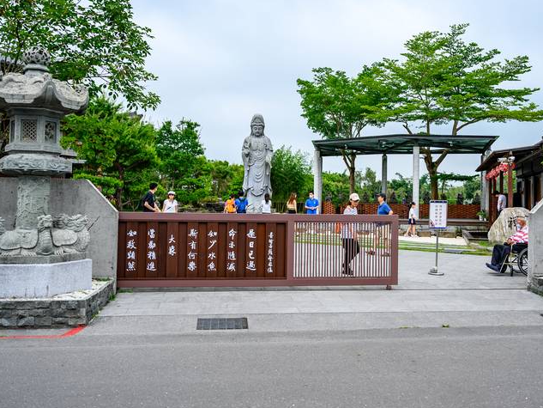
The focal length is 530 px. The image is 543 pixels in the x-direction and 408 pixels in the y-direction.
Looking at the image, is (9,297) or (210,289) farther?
(210,289)

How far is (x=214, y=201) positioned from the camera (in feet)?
93.8

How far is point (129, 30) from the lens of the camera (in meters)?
12.0

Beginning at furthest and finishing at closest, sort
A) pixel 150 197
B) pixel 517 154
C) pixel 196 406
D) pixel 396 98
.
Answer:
pixel 396 98
pixel 517 154
pixel 150 197
pixel 196 406

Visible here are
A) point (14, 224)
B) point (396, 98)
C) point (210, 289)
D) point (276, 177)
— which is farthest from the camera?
point (276, 177)

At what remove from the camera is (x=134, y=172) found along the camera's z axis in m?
20.3

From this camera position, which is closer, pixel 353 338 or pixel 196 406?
pixel 196 406

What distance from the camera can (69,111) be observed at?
800 centimetres

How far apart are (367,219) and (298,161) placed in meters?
29.5

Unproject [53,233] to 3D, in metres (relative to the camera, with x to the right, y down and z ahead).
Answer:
(-3.11, 0.41, 7.88)

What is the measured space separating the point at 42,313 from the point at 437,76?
24.4m

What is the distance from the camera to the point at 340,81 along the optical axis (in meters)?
33.6

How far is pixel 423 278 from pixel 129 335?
6.85m

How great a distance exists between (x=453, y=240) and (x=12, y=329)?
57.3 ft

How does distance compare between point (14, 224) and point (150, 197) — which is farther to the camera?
point (150, 197)

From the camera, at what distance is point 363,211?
2692 centimetres

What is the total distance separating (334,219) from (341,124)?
86.6 feet

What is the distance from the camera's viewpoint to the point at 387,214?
11.1m

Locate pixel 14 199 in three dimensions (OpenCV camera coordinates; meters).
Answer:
(-3.84, -0.08, 8.23)

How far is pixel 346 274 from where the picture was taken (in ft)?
32.6

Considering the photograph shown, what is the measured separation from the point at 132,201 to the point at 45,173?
13515 millimetres

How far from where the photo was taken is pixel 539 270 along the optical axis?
9282 millimetres

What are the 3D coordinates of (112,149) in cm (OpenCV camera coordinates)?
(-550, -190, 1885)
